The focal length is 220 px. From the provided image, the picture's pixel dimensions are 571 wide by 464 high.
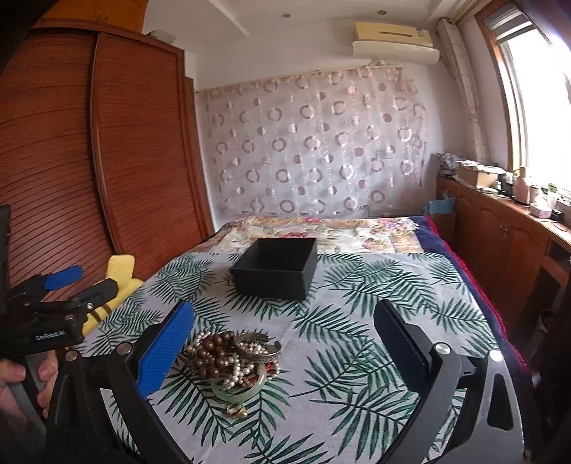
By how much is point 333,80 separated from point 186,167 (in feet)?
5.212

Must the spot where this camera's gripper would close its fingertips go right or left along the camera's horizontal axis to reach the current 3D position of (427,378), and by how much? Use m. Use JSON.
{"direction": "right", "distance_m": 0.048}

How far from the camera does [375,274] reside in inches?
15.22

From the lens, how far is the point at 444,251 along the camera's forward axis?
91.6 centimetres

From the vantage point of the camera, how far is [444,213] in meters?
1.474

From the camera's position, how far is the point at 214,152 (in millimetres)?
2217

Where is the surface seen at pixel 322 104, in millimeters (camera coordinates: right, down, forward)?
(360, -1313, 1794)

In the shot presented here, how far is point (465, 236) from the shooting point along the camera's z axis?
131.3 centimetres

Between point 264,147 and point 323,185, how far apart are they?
0.713 metres

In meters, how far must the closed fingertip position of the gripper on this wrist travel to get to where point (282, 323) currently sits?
0.197

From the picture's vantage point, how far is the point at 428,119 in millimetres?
1577

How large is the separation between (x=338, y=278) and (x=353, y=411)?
0.252 metres

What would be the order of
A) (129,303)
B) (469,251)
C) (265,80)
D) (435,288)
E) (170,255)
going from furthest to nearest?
(265,80)
(469,251)
(170,255)
(129,303)
(435,288)

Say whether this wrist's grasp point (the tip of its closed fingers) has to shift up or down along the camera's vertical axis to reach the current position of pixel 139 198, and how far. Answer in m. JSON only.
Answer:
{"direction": "up", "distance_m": 0.253}

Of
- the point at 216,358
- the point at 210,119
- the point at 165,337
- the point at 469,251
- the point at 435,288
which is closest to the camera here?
the point at 165,337

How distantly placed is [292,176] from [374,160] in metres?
0.842

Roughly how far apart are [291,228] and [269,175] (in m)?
0.953

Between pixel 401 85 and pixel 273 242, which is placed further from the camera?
pixel 401 85

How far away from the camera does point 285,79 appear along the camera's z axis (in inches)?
69.08

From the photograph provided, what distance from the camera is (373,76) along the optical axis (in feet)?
5.054

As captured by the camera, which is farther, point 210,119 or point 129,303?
point 210,119

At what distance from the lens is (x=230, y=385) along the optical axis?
0.659 ft

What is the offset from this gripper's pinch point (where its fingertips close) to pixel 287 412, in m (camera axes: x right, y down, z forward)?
(0.002, 0.141, 0.047)

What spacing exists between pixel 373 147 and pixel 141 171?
1925 millimetres

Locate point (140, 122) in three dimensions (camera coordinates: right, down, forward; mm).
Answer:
(-765, -626, 846)

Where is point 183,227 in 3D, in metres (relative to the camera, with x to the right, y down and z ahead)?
(-0.648, -0.089, 1.295)

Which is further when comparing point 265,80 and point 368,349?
point 265,80
